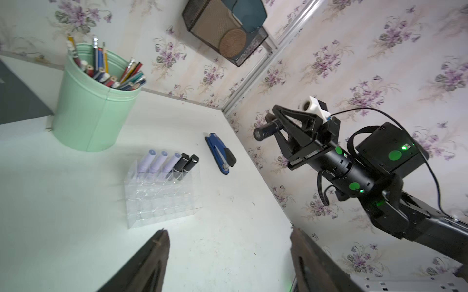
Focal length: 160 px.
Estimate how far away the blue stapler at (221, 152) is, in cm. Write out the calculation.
Actual size ~ 13.8 cm
Edge pixels: (212, 132), (229, 167)
Apparent size = sqrt((229 - 212)**2 + (167 - 132)**2) = 39 px
Depth = focal length * actual size / apparent size = 160 * 13.8 / 39 = 56.6 cm
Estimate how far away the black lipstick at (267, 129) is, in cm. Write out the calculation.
Actual size ~ 5.1 cm
Edge pixels: (254, 137), (280, 122)
Apparent size = sqrt((280 - 254)**2 + (137 - 122)**2) = 30 px
Depth = focal length * actual size / apparent size = 160 * 5.1 / 30 = 27.2 cm
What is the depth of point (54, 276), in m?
0.212
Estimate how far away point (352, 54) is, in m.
0.651
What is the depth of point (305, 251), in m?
0.078
